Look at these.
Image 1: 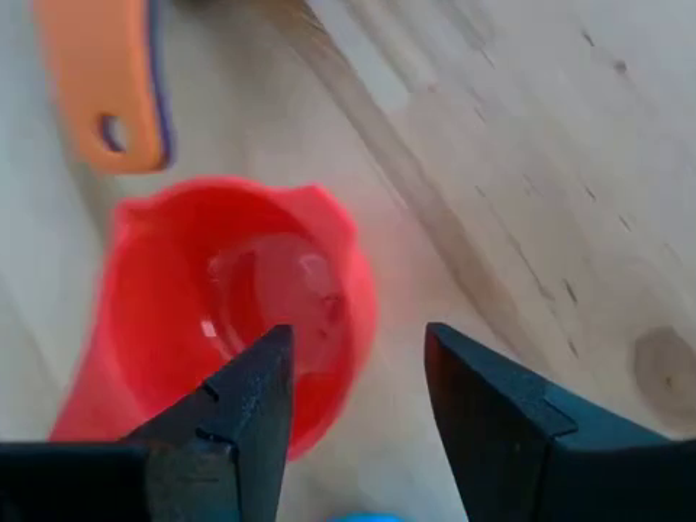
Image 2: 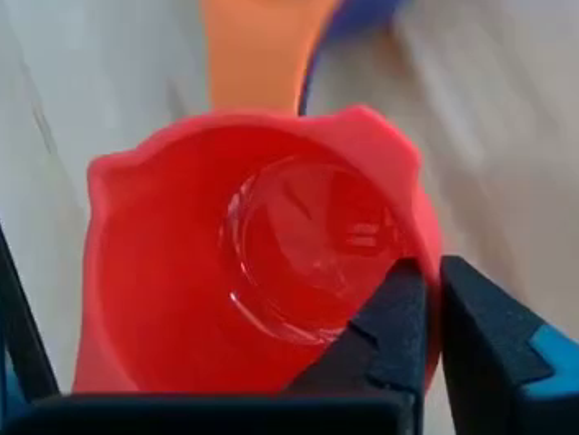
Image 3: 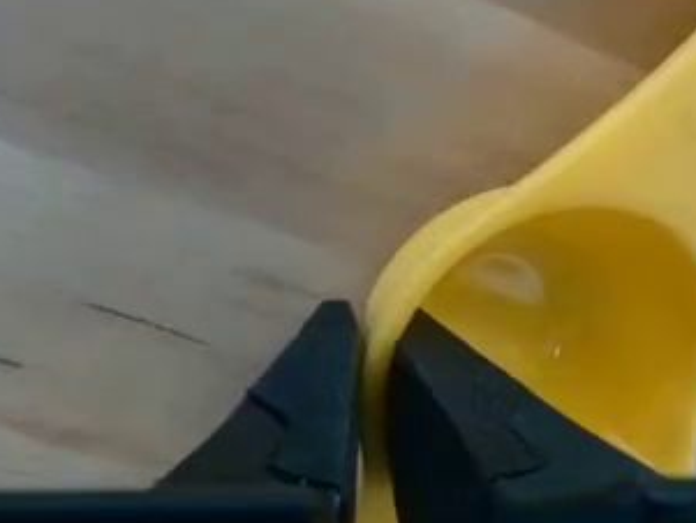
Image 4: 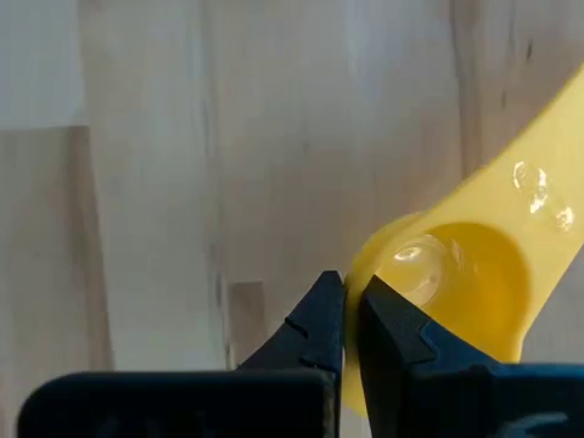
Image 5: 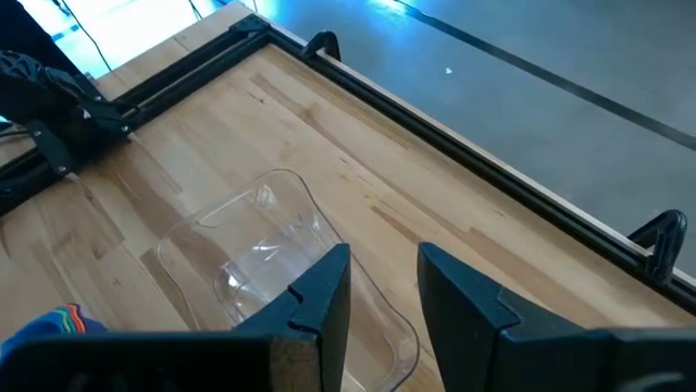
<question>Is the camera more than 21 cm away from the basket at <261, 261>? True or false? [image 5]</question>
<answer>true</answer>
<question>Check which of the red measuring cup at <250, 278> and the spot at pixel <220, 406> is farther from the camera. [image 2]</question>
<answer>the red measuring cup at <250, 278></answer>
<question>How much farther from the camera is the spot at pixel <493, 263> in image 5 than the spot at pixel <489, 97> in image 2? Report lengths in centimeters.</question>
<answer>24.4 cm</answer>
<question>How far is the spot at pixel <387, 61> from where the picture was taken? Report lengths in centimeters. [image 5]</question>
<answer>about 192.5 cm</answer>
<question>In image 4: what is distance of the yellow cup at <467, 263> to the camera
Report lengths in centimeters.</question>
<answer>about 11.4 cm</answer>
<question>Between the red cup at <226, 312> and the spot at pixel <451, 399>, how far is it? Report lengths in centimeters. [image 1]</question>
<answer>about 9.1 cm</answer>
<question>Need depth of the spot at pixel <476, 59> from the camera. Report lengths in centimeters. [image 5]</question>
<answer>about 187.3 cm</answer>
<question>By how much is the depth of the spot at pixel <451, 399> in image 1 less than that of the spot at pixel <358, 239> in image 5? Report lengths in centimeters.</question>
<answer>37.5 cm</answer>
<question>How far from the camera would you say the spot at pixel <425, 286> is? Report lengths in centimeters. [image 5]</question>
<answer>about 9.7 cm</answer>
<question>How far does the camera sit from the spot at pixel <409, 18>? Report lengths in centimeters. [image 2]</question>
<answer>about 20.4 cm</answer>
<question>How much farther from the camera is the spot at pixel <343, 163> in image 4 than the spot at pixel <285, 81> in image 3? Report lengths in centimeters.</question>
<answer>2.3 cm</answer>
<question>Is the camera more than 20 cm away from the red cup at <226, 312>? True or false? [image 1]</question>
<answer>false</answer>
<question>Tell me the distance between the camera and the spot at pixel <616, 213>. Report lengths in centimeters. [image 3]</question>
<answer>about 11.1 cm</answer>
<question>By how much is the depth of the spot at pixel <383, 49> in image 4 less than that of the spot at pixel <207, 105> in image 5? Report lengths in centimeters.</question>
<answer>49.2 cm</answer>
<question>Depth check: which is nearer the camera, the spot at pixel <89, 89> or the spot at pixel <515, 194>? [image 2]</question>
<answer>the spot at pixel <515, 194></answer>
